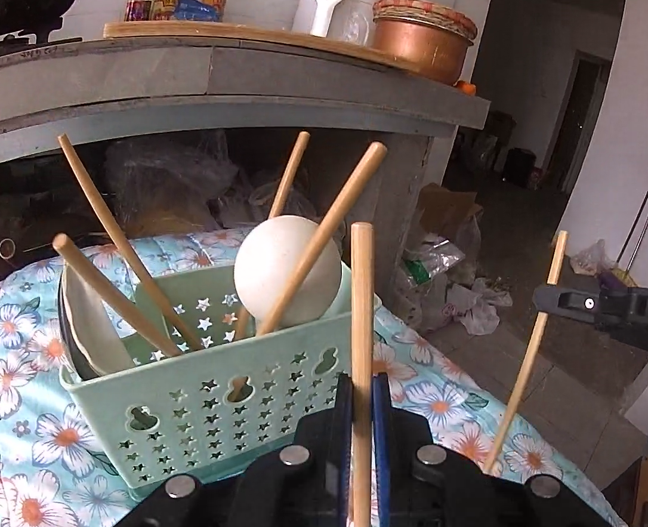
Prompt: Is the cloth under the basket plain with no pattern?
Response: No, it has a floral print.

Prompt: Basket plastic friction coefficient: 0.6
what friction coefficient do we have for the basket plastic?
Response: 0.6

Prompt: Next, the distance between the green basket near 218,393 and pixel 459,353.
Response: Approximately 1.12 m.

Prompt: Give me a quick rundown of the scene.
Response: A pale green basket with star-shaped cutouts sits on a blue floral cloth, holding wooden sticks and a couple of white rounded items. A black gripper in the foreground has a wooden stick between its jaws, and another stick stands off to the right near a second black gripper part. Behind that is a grey counter with a copper-colored pot on top and plastic bags stored underneath.

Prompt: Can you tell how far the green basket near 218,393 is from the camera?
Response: Approximately 0.18 m.

